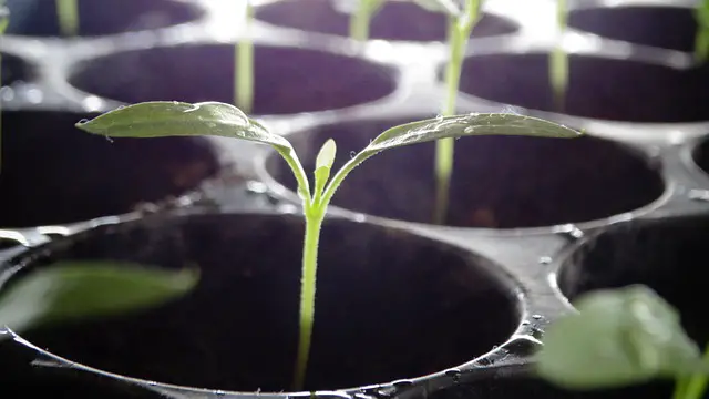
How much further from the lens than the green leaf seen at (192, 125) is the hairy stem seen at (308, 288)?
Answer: by 2.6 cm
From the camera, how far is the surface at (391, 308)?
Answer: Its depth is about 18.1 cm.
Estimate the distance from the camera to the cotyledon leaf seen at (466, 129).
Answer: It's roughly 12.2 cm from the lens.
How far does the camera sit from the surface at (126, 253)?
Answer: Somewhere near 17.2 cm.
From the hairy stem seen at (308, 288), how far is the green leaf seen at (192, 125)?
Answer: Just about 3.2 cm.
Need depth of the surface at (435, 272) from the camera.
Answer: Close to 17.6 cm.
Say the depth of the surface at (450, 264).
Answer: It's about 17.6 cm away.
